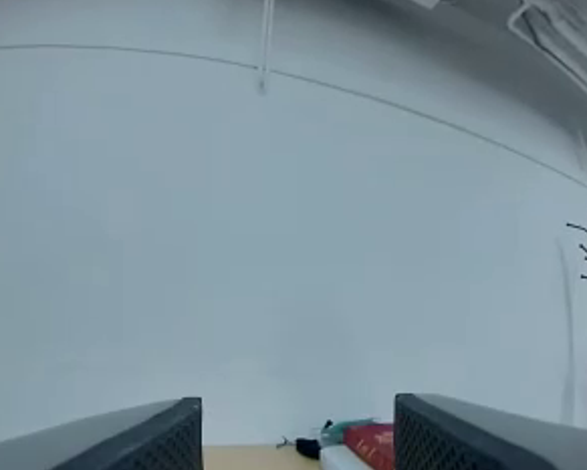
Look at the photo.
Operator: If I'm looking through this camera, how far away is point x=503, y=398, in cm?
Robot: approx. 107.1 centimetres
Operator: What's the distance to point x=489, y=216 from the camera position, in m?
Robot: approx. 1.313 metres
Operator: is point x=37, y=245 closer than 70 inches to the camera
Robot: yes
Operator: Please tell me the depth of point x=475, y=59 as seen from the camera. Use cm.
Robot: approx. 173.1 centimetres
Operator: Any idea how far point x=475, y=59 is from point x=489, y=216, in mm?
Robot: approx. 1214 millimetres
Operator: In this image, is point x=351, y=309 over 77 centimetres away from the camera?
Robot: yes
